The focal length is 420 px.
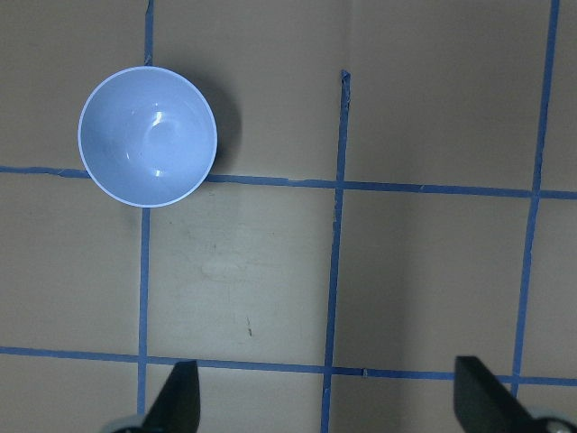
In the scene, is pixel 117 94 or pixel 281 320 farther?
pixel 281 320

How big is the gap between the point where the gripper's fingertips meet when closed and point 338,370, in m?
0.406

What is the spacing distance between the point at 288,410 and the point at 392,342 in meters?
0.163

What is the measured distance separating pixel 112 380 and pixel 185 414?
487 millimetres

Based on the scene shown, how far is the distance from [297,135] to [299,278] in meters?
0.178

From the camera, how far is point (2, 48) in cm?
51.1

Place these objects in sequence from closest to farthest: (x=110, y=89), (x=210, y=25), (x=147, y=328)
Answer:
1. (x=110, y=89)
2. (x=210, y=25)
3. (x=147, y=328)

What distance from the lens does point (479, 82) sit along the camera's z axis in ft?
1.654

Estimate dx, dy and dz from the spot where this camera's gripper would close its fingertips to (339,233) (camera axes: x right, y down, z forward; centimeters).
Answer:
(4.8, -3.9, 36.3)

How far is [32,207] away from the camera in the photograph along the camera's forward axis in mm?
528

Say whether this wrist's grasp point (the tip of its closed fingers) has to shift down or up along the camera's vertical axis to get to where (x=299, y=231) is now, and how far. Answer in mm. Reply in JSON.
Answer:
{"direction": "up", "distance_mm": 41}

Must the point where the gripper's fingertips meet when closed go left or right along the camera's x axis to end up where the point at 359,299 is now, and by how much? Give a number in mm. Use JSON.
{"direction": "right", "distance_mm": 74}

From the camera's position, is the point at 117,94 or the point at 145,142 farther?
the point at 145,142

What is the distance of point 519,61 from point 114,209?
1.734 feet

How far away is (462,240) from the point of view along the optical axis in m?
0.521

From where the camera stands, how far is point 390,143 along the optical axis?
1.681 ft

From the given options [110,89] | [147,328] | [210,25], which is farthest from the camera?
[147,328]

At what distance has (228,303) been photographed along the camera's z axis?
0.534 m

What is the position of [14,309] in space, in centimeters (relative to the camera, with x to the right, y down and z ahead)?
(-35.8, 11.9, 54.0)

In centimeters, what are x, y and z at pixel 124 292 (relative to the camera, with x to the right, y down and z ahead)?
(-21.2, 9.5, 53.5)

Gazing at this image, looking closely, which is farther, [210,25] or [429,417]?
[429,417]

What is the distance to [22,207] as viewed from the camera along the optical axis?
20.79 inches

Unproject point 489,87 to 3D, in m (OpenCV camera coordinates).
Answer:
(0.239, -0.158, 0.504)

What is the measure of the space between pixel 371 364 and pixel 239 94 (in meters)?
0.379

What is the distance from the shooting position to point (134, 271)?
53.2cm

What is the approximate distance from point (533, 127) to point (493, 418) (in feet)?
1.594

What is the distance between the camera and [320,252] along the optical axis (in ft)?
1.725
